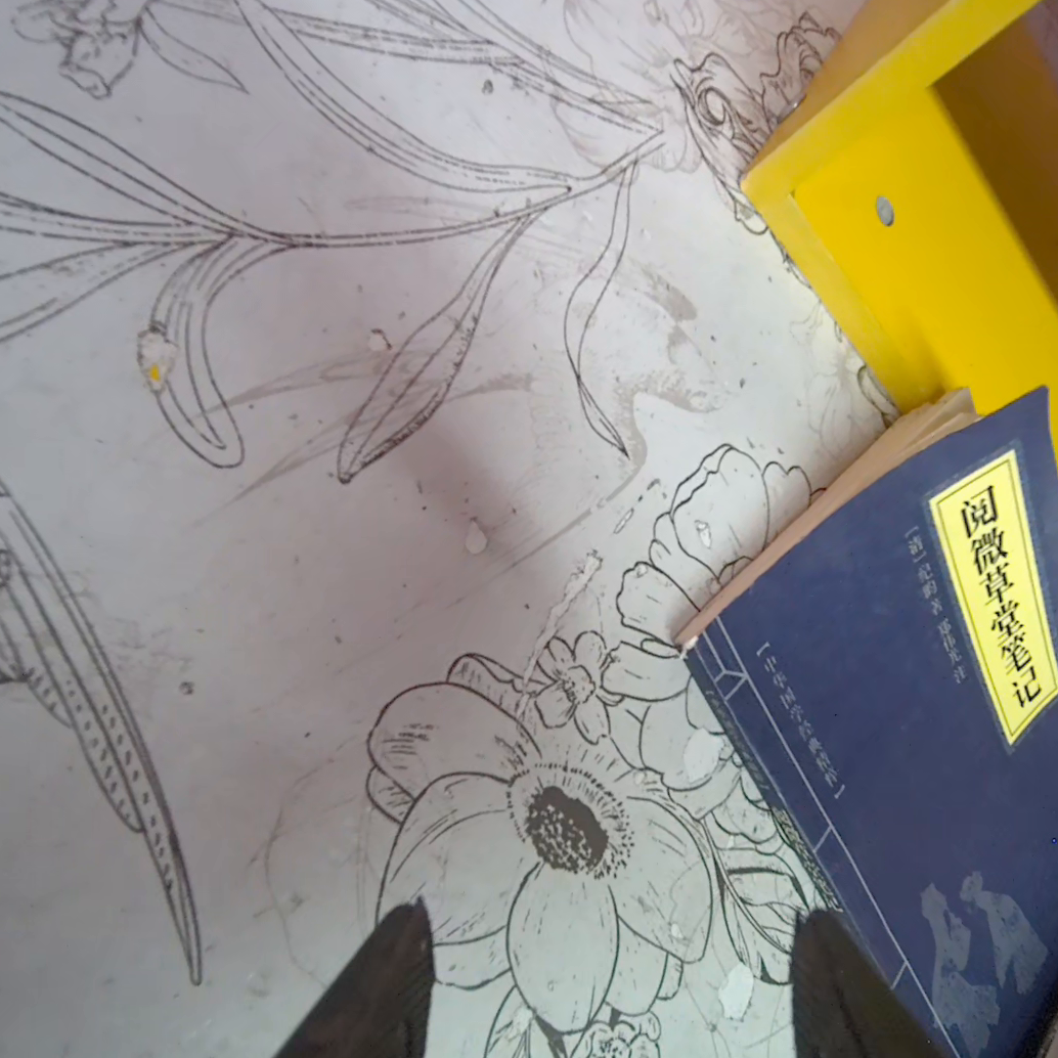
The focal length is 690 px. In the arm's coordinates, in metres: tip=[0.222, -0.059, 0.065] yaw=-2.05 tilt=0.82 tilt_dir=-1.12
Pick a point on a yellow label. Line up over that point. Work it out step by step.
Yellow label: pixel (978, 508)
Where the gripper would land: (446, 859)
Offset right in the image ≈ 0.154 m
Offset up in the image ≈ 0.082 m
Image right, in the arm's axes = (cos(yaw), sin(yaw)) = (cos(-2.05), sin(-2.05)) = (-0.461, -0.887)
Image up, in the arm's axes = (-sin(yaw), cos(yaw)) = (0.887, -0.461)
Move = offset right * image right + offset up * image up = 0.154 * (-0.461, -0.887) + 0.082 * (0.887, -0.461) = (0.002, -0.174) m
New position = tip + move = (0.222, -0.059) + (0.002, -0.174) = (0.224, -0.233) m
Length of the move = sqrt(0.002^2 + (-0.174)^2) = 0.174 m
Lined up before moving (within 0.02 m)? 0.174 >= 0.02, so no
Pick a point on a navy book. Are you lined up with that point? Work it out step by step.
Navy book: pixel (889, 657)
Where the gripper would land: (446, 859)
Offset right in the image ≈ 0.128 m
Offset up in the image ≈ 0.040 m
Image right, in the arm's axes = (cos(yaw), sin(yaw)) = (cos(-2.05), sin(-2.05)) = (-0.461, -0.887)
Image up, in the arm's axes = (-sin(yaw), cos(yaw)) = (0.887, -0.461)
Move = offset right * image right + offset up * image up = 0.128 * (-0.461, -0.887) + 0.040 * (0.887, -0.461) = (-0.024, -0.132) m
New position = tip + move = (0.222, -0.059) + (-0.024, -0.132) = (0.198, -0.191) m
Length of the move = sqrt((-0.024)^2 + (-0.132)^2) = 0.134 m
Lined up (within 0.02 m)? 0.134 >= 0.02, so no
